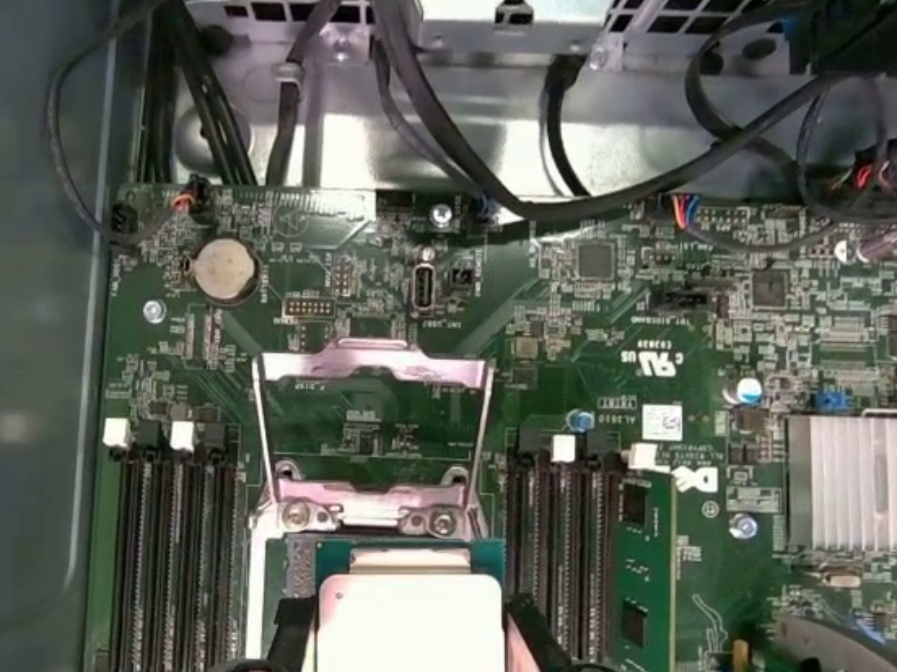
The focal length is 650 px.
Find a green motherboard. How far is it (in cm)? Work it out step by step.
Position in the image: (624, 336)
Edge pixels: (102, 437), (805, 449)
Apparent span = sqrt((805 - 102)**2 + (449 - 437)**2) = 703 px
Real span ~ 22.0 cm
Distance = focal length * real span / apparent span = 650 * 22.0 / 703 = 20.3 cm
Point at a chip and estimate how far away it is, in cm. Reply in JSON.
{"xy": [595, 259], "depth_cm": 21.5}
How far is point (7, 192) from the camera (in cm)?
16.2
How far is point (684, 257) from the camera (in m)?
0.215
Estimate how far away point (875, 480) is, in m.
0.198
